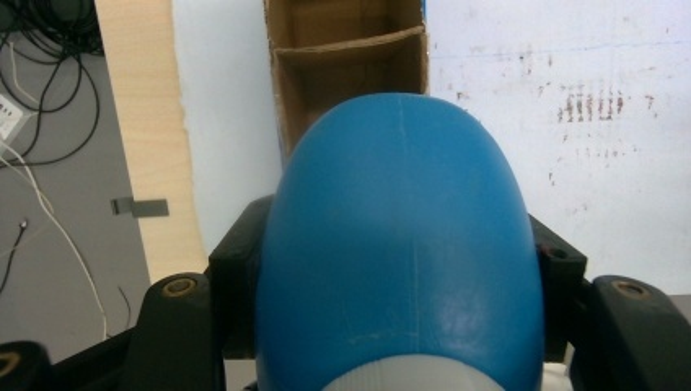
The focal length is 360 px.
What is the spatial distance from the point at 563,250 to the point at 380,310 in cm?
4.6

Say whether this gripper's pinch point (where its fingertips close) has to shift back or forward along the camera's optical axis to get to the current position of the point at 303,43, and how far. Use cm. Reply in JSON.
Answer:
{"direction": "forward", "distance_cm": 26.5}

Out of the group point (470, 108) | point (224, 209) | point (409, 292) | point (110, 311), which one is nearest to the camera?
point (409, 292)

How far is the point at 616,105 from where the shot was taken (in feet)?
1.300

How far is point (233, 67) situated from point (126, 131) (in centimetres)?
15.5

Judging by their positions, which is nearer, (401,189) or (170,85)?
(401,189)

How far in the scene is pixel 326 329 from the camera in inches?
2.46

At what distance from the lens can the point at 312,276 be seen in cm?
6.7

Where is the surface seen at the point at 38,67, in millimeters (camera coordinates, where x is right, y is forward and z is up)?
(-898, 1027, 376)

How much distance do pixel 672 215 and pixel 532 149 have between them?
0.192 m

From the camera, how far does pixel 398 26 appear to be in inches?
12.50

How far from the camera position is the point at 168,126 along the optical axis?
0.417 metres

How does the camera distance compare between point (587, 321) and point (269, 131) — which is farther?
point (269, 131)

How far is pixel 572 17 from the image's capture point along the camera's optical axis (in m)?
0.376

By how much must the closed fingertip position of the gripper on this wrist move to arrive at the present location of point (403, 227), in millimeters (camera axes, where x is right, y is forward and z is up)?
(1, -46, 2)

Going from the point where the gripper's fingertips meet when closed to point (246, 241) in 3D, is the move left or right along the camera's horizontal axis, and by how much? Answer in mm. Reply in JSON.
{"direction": "left", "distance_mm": 32}

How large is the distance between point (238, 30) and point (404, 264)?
1.299 ft

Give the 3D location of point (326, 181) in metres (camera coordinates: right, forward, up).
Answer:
(-0.004, 0.075, 0.003)

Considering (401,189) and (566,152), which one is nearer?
(401,189)

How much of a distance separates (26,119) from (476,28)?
4.267ft

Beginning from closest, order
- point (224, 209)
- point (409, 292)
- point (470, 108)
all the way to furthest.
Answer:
point (409, 292) → point (470, 108) → point (224, 209)

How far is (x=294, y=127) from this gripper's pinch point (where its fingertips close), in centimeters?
18.6

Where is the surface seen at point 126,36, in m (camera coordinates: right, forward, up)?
(-0.248, 0.397, 0.180)

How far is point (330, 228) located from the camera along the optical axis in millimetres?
70

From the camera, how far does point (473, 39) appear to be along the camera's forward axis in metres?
0.380

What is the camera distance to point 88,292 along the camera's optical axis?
1.187 meters

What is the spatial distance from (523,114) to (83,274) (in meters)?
1.373
